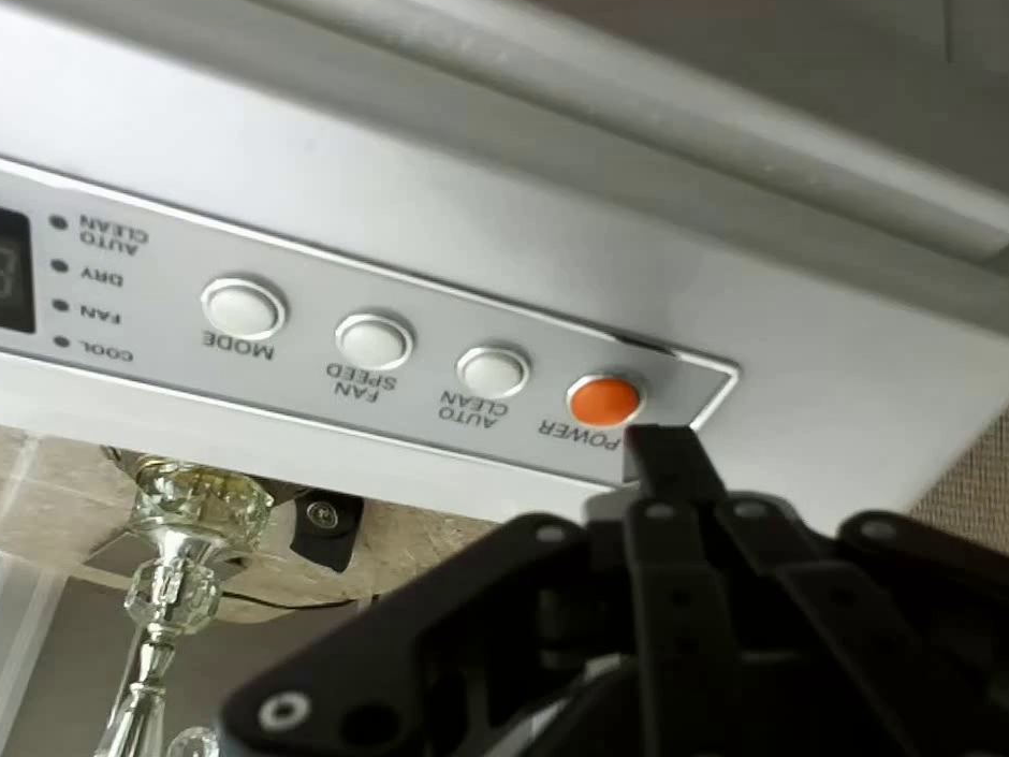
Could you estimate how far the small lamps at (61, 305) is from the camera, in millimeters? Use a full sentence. The depth of the small lamps at (61, 305) is 151 millimeters.
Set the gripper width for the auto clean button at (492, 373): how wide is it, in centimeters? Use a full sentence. The real-world width of the auto clean button at (492, 373) is close to 1.5 centimeters.
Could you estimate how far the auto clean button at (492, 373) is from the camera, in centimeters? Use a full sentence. The camera is separated from the auto clean button at (492, 373) by 16.7 centimeters.
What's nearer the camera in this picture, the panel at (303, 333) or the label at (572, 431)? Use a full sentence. Measured from the camera, the closer of the panel at (303, 333) and the label at (572, 431) is the panel.
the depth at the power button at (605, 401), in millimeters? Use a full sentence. The estimated depth of the power button at (605, 401) from the camera is 175 millimeters.
